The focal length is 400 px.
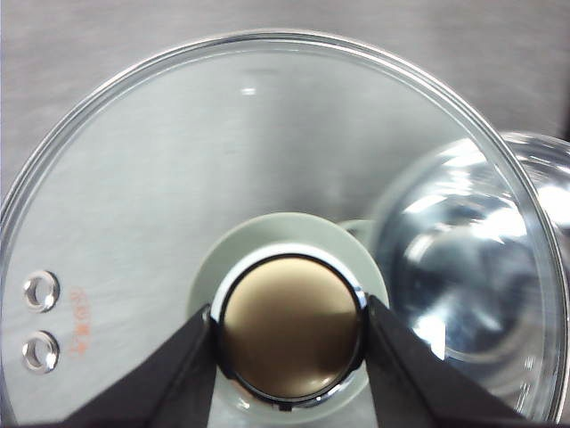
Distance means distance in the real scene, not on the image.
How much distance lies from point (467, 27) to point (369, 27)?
0.400 ft

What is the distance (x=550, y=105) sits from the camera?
1.577 feet

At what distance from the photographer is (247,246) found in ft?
0.41

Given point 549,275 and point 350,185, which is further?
point 350,185

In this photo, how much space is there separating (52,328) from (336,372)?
0.43 m

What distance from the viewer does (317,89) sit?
1.628ft

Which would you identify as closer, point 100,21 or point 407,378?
point 407,378

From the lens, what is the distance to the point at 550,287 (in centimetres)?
17.4

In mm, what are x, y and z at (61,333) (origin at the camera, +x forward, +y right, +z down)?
(434, -250, 129)

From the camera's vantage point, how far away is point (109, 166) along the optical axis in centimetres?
47.6

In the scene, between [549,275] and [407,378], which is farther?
[549,275]

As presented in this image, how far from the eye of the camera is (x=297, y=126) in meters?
0.49

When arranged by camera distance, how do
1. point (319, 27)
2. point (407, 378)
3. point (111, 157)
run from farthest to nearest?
point (319, 27) > point (111, 157) > point (407, 378)

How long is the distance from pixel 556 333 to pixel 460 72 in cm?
40.2

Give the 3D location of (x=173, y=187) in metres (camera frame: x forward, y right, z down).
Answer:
(0.469, -0.143, -0.030)

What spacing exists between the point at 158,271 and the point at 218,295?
363 mm

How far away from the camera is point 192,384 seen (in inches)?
3.73

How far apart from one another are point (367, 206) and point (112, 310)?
0.991 ft

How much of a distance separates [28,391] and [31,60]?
394mm

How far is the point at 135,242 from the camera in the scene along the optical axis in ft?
1.49

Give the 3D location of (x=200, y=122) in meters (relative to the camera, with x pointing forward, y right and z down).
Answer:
(0.488, -0.115, -0.109)

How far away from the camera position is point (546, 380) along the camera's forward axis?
16.8cm

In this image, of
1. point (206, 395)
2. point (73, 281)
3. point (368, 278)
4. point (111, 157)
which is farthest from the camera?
point (111, 157)
